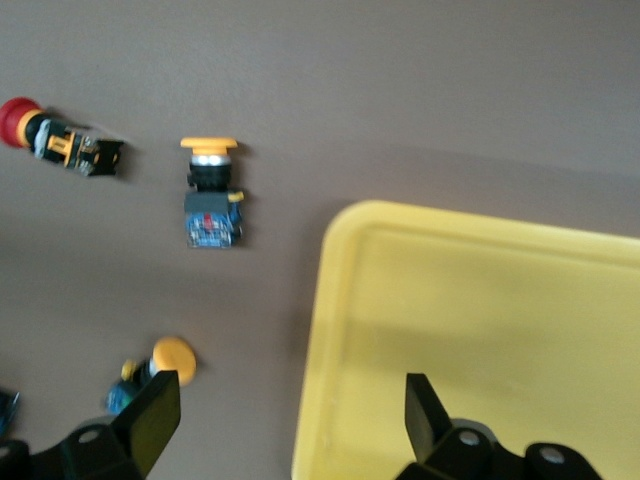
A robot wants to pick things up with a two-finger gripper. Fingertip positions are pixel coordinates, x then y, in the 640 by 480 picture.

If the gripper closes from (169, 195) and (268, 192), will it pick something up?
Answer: Yes

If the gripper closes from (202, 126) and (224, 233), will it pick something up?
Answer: No

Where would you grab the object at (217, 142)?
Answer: [[180, 194], [257, 192]]

